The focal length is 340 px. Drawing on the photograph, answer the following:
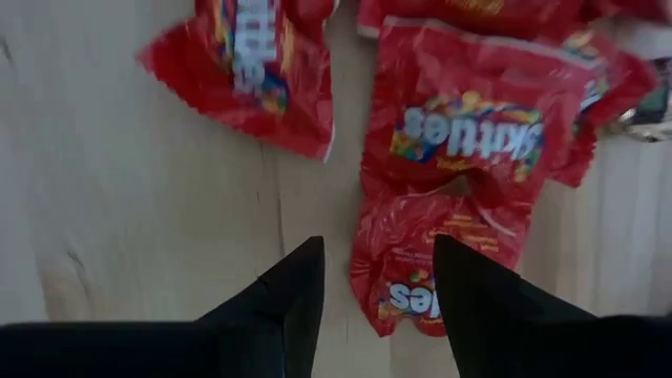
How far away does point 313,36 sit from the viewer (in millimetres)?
116

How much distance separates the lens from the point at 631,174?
17.6 centimetres

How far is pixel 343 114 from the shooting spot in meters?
0.140

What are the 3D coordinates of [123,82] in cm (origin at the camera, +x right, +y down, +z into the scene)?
(-7.8, -4.0, 12.3)

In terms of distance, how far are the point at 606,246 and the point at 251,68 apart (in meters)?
0.198

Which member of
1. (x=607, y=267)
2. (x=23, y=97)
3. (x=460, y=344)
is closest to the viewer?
(x=460, y=344)

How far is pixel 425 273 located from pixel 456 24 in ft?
0.318

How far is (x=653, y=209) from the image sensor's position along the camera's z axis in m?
0.183

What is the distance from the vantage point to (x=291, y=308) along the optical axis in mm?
67

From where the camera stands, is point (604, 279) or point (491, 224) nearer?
point (491, 224)

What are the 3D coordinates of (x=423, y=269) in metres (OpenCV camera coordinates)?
(0.036, 0.033, 0.143)

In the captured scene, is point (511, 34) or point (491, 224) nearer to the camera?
point (511, 34)

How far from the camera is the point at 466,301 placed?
0.263 feet

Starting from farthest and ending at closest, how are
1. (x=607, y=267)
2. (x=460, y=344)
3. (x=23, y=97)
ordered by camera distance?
(x=607, y=267) → (x=23, y=97) → (x=460, y=344)

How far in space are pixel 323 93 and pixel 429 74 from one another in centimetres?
3.9

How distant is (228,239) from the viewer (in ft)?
0.459

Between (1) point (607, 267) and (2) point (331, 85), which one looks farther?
(1) point (607, 267)

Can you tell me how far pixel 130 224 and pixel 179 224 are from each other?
1.8cm

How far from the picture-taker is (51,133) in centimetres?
12.1

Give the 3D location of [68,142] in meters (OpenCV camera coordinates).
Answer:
(-0.098, -0.018, 0.122)

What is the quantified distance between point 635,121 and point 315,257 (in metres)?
0.162

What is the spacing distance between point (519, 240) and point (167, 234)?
14.8 centimetres

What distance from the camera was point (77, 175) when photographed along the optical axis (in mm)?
125
